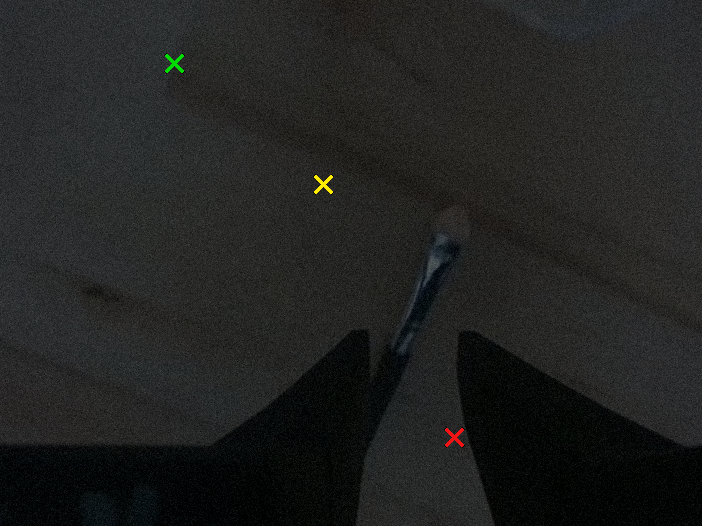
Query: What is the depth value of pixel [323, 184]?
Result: About 11.1 centimeters.
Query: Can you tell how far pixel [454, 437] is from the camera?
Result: About 12.5 centimeters.
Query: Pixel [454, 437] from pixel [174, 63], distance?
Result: About 11.4 centimeters.
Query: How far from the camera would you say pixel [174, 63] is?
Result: About 10.7 centimeters.
